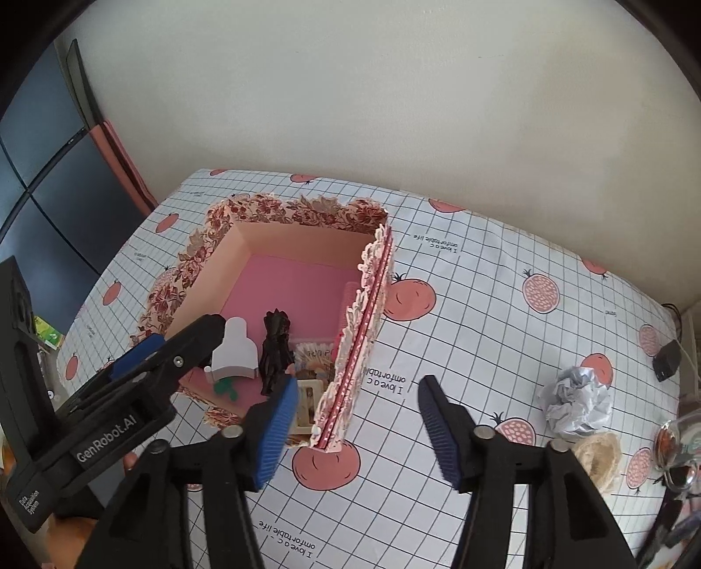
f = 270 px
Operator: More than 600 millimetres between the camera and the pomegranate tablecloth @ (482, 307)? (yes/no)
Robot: No.
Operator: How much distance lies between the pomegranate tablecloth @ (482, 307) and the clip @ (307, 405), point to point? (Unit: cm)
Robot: 24.1 centimetres.
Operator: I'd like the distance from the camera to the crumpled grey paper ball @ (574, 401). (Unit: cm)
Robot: 19.7 centimetres.
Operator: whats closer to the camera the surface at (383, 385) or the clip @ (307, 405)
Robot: The clip @ (307, 405).
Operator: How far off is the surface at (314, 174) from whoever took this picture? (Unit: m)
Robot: 0.572 metres.
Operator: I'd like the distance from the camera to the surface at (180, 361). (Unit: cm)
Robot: 10.6 centimetres.
